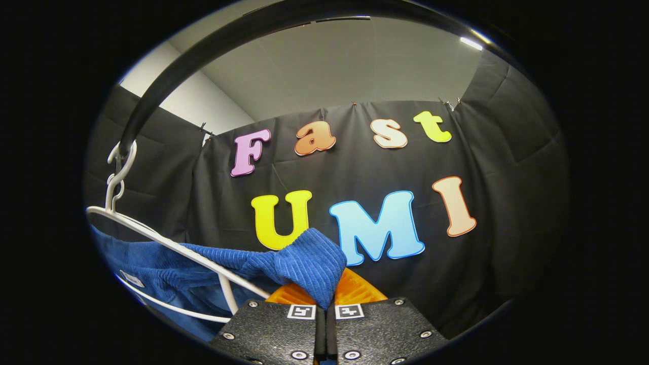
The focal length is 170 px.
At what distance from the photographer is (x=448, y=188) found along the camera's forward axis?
1.958 feet

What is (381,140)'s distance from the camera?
78.8cm

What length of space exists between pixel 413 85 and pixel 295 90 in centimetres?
205.1

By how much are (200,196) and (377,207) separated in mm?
1172

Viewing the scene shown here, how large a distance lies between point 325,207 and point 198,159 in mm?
1183

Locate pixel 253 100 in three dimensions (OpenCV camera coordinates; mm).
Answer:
(-1372, -1880, 2489)

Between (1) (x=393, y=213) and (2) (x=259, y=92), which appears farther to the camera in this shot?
(2) (x=259, y=92)

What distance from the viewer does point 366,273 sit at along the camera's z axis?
1.859 ft

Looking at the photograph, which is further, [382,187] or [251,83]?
[251,83]

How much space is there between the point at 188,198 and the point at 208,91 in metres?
2.046

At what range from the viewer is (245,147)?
0.990 metres

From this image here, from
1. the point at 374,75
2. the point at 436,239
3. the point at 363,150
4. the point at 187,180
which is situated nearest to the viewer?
the point at 436,239

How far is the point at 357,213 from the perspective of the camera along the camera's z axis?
67.7cm

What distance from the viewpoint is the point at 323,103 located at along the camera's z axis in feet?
8.941

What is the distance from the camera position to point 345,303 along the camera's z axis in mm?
77

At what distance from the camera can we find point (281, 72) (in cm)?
185.7

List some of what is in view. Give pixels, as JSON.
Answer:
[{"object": "rail", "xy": [203, 51]}]

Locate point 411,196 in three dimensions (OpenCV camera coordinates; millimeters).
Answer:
(380, 50, 640)
